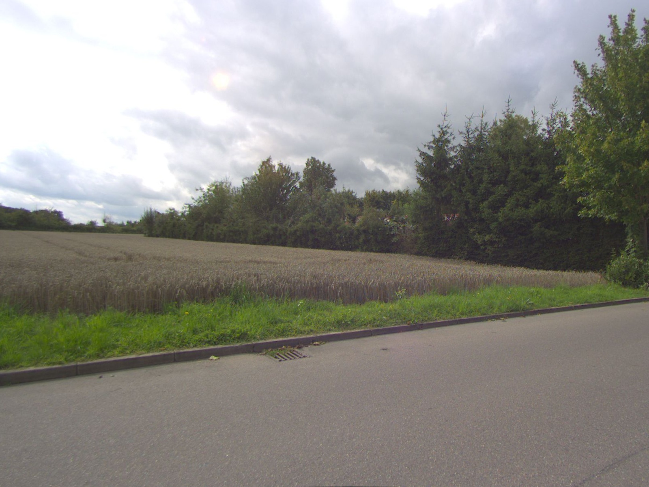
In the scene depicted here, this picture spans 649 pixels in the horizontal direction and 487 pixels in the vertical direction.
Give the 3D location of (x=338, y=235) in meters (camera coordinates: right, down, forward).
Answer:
(1.21, -0.64, 32.82)

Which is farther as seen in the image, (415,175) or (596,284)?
(415,175)

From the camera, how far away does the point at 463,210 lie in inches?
918

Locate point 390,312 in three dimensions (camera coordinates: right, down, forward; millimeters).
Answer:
(1229, 1230, 7313)

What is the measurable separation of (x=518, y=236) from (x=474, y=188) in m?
3.98

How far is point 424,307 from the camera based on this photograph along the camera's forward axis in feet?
25.3

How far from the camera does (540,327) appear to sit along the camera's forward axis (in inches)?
275

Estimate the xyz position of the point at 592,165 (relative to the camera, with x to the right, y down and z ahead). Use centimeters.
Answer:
(971, -272, 1382)

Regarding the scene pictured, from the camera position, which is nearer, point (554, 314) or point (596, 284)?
point (554, 314)

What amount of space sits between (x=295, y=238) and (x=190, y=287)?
1218 inches

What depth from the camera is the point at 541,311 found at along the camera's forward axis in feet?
28.4

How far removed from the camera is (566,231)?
18871 mm

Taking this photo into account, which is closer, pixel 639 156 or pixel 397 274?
pixel 397 274

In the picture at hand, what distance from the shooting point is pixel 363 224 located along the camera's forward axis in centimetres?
3027

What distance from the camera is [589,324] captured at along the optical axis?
287 inches

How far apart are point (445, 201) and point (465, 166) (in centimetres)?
237

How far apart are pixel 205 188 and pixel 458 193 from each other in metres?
45.0

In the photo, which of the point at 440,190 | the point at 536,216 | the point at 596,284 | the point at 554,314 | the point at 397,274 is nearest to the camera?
the point at 554,314

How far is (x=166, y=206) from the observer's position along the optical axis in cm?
7699

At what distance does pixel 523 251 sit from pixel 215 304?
61.2ft

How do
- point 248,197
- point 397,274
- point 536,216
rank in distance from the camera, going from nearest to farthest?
point 397,274 < point 536,216 < point 248,197

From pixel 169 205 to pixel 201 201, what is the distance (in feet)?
71.6

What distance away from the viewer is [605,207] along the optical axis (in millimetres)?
13636
